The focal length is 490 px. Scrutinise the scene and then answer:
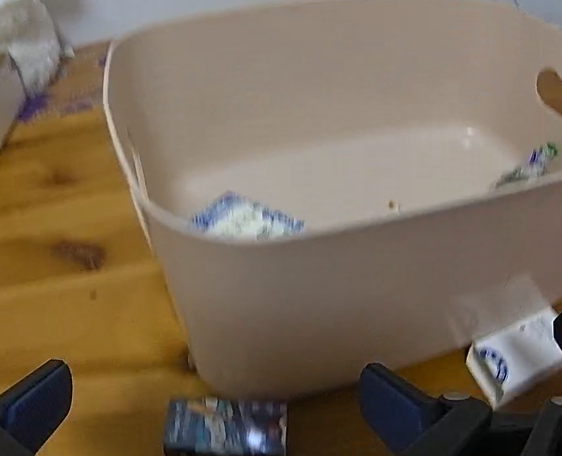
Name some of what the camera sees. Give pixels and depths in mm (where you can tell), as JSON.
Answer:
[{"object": "round wooden table", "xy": [4, 281], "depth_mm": 270}, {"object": "small dark blue box", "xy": [225, 428], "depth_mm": 184}, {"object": "blue-and-white packet", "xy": [245, 222]}, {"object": "beige plastic bin", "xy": [381, 281], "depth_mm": 157}, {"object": "green packet", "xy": [526, 169]}]

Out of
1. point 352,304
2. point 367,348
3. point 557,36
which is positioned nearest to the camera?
point 352,304

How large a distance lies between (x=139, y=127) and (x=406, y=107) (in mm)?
201

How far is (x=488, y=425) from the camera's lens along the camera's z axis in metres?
0.089

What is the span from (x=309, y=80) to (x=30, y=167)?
232 millimetres

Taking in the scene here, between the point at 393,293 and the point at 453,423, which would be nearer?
the point at 453,423

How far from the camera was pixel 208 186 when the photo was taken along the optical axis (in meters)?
0.329

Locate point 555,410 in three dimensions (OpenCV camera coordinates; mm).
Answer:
(58, 36, 86)

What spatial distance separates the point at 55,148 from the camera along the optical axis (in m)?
0.381

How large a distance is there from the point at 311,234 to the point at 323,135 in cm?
23.3

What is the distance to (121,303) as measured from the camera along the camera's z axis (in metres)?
0.260

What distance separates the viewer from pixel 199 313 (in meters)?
0.162

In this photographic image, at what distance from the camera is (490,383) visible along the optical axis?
0.215 meters

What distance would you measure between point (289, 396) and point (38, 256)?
18.6cm

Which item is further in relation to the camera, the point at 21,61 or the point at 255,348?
the point at 21,61

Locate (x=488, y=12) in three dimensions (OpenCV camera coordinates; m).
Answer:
(0.161, -0.162, 0.323)

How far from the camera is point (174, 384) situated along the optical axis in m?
0.223

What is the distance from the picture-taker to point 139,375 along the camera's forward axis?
0.742 ft
